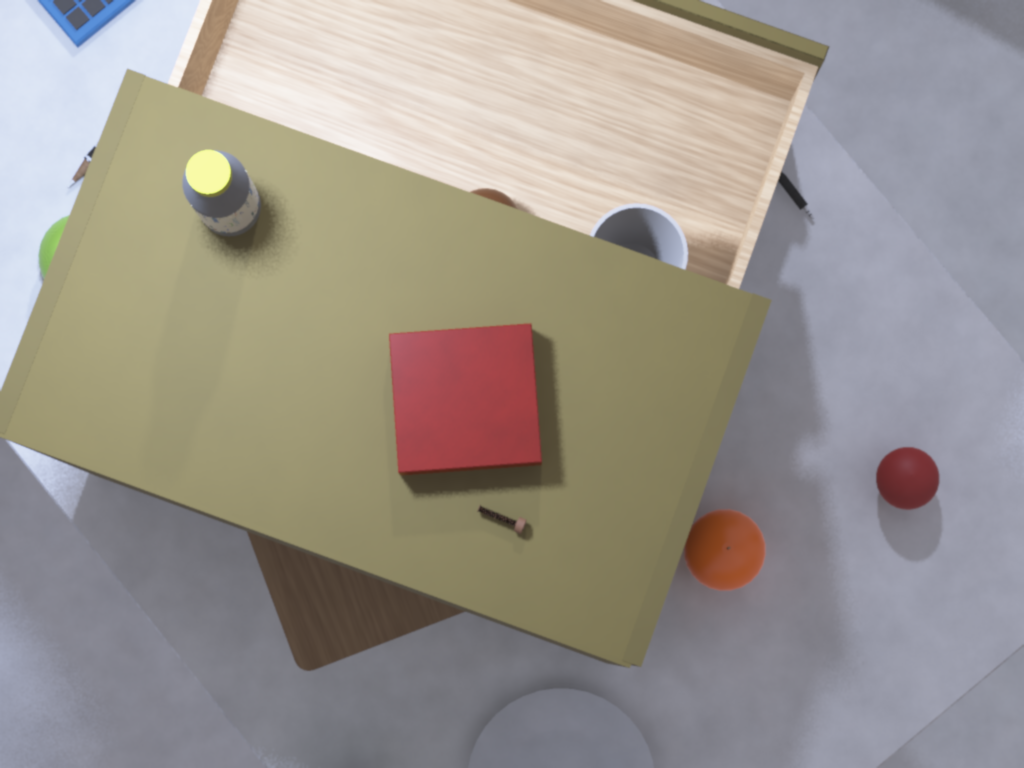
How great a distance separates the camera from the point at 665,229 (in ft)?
5.744

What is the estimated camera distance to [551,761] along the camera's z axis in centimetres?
205.3

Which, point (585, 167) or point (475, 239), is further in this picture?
point (585, 167)

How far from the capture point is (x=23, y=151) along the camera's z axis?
2.120 meters

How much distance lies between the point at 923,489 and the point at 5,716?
1.235 m

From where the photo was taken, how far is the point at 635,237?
1803 mm

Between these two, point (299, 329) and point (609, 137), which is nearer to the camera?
point (299, 329)

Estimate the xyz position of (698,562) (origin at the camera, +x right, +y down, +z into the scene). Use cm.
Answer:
(16.5, 15.8, 202.1)

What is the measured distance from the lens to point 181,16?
7.004 feet

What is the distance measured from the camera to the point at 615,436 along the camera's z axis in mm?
1674

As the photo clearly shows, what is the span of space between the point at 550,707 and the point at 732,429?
302mm

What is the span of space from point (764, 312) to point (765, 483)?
42.8 centimetres

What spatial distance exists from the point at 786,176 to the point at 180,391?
2.254ft

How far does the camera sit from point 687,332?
1683 mm

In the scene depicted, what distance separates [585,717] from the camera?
2051 mm

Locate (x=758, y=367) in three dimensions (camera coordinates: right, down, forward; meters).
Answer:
(0.226, -0.015, 2.097)

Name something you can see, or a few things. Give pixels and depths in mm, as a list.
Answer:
- box (465, 399): 1649 mm
- bottle (221, 192): 1581 mm
